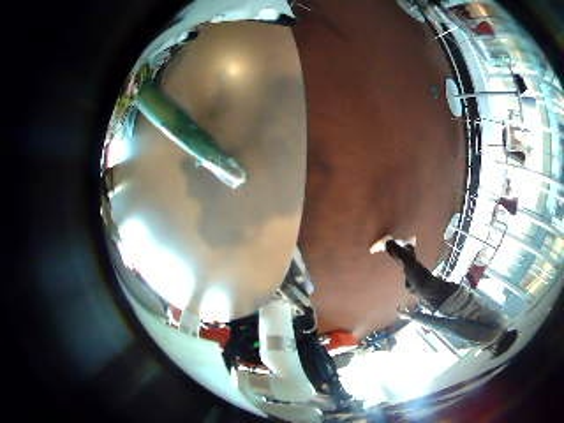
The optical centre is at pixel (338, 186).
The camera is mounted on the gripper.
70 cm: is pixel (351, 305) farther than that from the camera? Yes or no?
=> Yes
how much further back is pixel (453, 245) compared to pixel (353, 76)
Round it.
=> About 161 cm
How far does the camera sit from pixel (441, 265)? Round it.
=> About 245 cm
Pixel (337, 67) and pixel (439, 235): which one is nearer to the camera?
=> Pixel (337, 67)
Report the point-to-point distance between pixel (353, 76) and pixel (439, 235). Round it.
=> About 210 cm
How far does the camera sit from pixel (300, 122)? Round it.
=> About 14 cm
